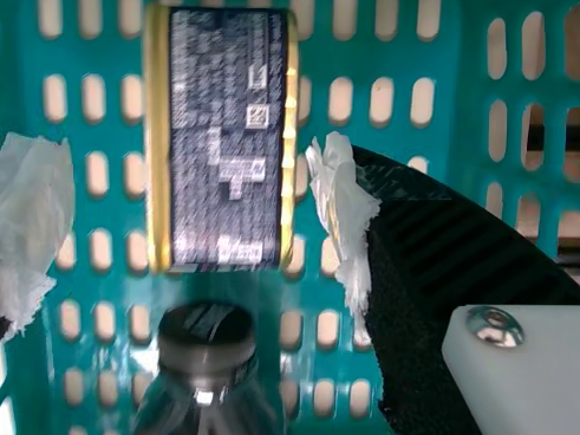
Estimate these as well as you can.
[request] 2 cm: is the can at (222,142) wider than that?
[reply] Yes.
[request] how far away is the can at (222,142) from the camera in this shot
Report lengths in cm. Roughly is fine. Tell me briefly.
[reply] The can at (222,142) sits 16 cm from the camera.
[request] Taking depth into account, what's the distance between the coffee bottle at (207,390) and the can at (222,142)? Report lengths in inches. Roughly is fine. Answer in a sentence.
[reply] The can at (222,142) lies at a distance from the coffee bottle at (207,390) of about 4 in.
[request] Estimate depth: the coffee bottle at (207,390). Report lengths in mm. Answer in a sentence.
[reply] In this image, the depth of the coffee bottle at (207,390) is roughly 173 mm.
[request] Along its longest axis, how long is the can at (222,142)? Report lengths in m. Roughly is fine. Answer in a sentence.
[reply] The longest measurement of the can at (222,142) is around 0.09 m.
